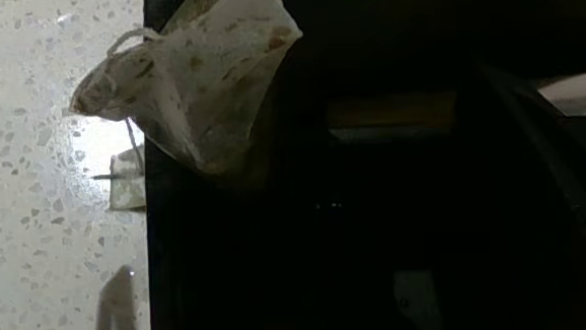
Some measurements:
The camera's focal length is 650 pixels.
Is it the case that the point at 340,25 is closer to the camera than the tea bag seen at 206,63?
Answer: nope
Work out how far the black tray seen at 327,307 is from the camera's viewpoint.
Answer: 19.7 cm
Is the point at 159,188 less than 20 cm from the camera?
Answer: yep
What depth does the camera see the point at 189,5 at?
Answer: 11.9 cm
